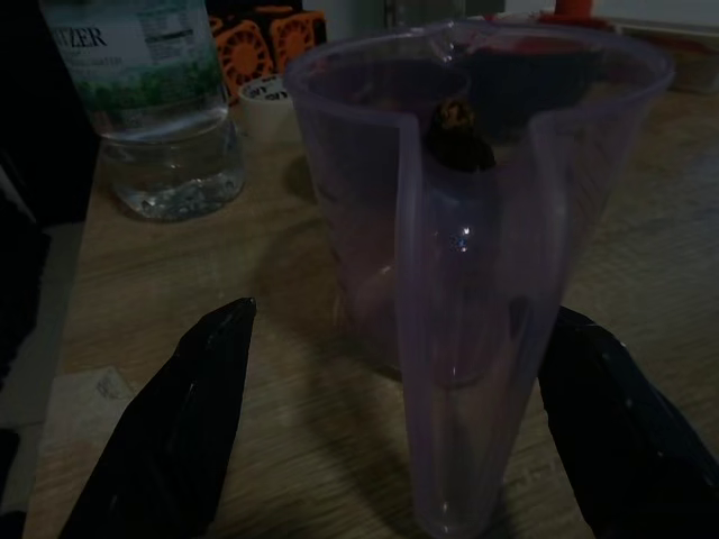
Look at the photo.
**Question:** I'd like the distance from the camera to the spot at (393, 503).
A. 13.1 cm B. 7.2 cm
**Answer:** A

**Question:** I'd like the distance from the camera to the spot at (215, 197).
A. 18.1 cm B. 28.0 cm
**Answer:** B

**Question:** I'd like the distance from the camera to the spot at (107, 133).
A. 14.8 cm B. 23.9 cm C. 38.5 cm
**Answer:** B

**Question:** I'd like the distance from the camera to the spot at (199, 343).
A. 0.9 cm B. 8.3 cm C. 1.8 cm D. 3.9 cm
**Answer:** B

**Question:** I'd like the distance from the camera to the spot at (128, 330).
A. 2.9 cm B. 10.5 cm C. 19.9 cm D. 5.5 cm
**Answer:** C

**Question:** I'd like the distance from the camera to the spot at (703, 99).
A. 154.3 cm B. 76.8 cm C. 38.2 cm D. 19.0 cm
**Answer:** C

